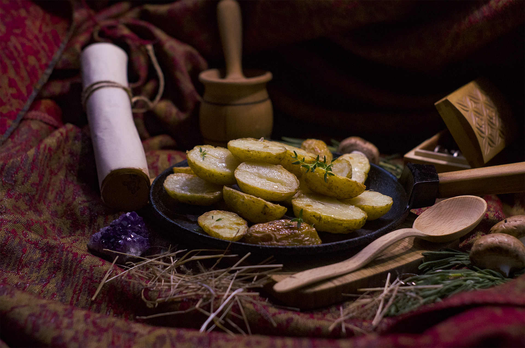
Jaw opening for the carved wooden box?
The carved wooden box: about 4.2 inches.
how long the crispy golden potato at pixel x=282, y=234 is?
About 2.2 inches.
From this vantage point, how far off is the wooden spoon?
It's roughly 18.5 inches from the lens.
